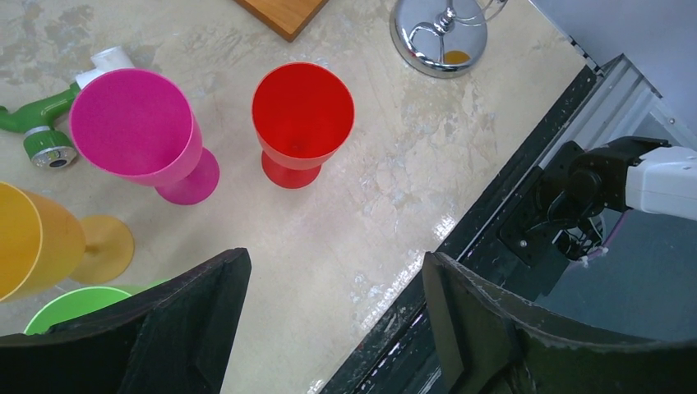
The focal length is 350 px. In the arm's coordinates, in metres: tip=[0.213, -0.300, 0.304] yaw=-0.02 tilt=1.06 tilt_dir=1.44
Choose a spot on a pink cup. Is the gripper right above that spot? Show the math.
Pink cup: at (134, 126)
Spot straight below the gripper: (300, 268)
Offset right in the image ~ -0.155 m
Offset up in the image ~ 0.120 m
Image right, in the arm's axes = (cos(yaw), sin(yaw)) = (cos(-0.02), sin(-0.02)) = (1.000, -0.020)
Image up, in the arm's axes = (-sin(yaw), cos(yaw)) = (0.020, 1.000)
Move = offset right * image right + offset up * image up = -0.155 * (1.000, -0.020) + 0.120 * (0.020, 1.000) = (-0.153, 0.123) m
New position = tip + move = (0.213, -0.300) + (-0.153, 0.123) = (0.060, -0.177) m
Distance to move = sqrt((-0.153)**2 + 0.123**2) = 0.196 m
Lined up (within 0.02 m)? 0.196 >= 0.02, so no
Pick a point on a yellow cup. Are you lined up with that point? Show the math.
Yellow cup: at (49, 254)
Spot straight below the gripper: (300, 268)
Offset right in the image ~ -0.181 m
Offset up in the image ~ 0.006 m
Image right, in the arm's axes = (cos(yaw), sin(yaw)) = (cos(-0.02), sin(-0.02)) = (1.000, -0.020)
Image up, in the arm's axes = (-sin(yaw), cos(yaw)) = (0.020, 1.000)
Move = offset right * image right + offset up * image up = -0.181 * (1.000, -0.020) + 0.006 * (0.020, 1.000) = (-0.181, 0.010) m
New position = tip + move = (0.213, -0.300) + (-0.181, 0.010) = (0.032, -0.290) m
Distance to move = sqrt((-0.181)**2 + 0.010**2) = 0.181 m
Lined up (within 0.02 m)? 0.181 >= 0.02, so no
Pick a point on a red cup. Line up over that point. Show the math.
Red cup: at (303, 102)
Spot straight below the gripper: (300, 268)
Offset right in the image ~ -0.008 m
Offset up in the image ~ 0.153 m
Image right, in the arm's axes = (cos(yaw), sin(yaw)) = (cos(-0.02), sin(-0.02)) = (1.000, -0.020)
Image up, in the arm's axes = (-sin(yaw), cos(yaw)) = (0.020, 1.000)
Move = offset right * image right + offset up * image up = -0.008 * (1.000, -0.020) + 0.153 * (0.020, 1.000) = (-0.005, 0.153) m
New position = tip + move = (0.213, -0.300) + (-0.005, 0.153) = (0.208, -0.147) m
Distance to move = sqrt((-0.005)**2 + 0.153**2) = 0.153 m
Lined up before the move (within 0.02 m)? 0.153 >= 0.02, so no
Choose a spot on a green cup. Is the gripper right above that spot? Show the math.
Green cup: at (85, 300)
Spot straight below the gripper: (300, 268)
Offset right in the image ~ -0.155 m
Offset up in the image ~ -0.025 m
Image right, in the arm's axes = (cos(yaw), sin(yaw)) = (cos(-0.02), sin(-0.02)) = (1.000, -0.020)
Image up, in the arm's axes = (-sin(yaw), cos(yaw)) = (0.020, 1.000)
Move = offset right * image right + offset up * image up = -0.155 * (1.000, -0.020) + (-0.025) * (0.020, 1.000) = (-0.155, -0.022) m
New position = tip + move = (0.213, -0.300) + (-0.155, -0.022) = (0.058, -0.322) m
Distance to move = sqrt((-0.155)**2 + (-0.022)**2) = 0.157 m
Lined up (within 0.02 m)? 0.157 >= 0.02, so no
